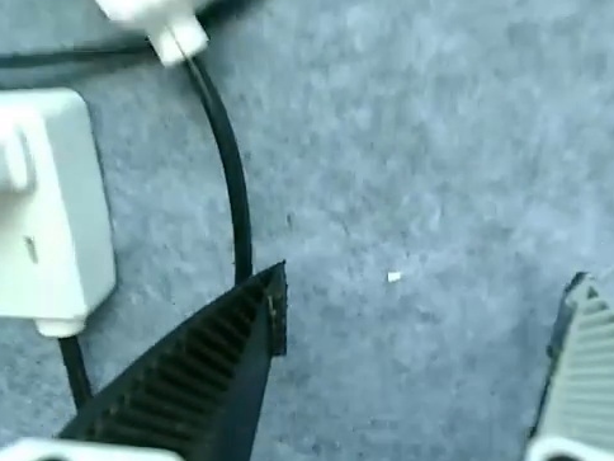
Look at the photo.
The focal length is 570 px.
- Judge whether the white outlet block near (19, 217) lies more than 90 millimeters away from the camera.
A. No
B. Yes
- B
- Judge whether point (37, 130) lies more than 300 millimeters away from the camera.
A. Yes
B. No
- B
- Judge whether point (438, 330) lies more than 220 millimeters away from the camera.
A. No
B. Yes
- A
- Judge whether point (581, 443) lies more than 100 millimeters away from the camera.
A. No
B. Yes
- A
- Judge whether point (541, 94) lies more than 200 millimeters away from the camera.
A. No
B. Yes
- A
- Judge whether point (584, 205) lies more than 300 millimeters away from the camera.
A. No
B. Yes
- A
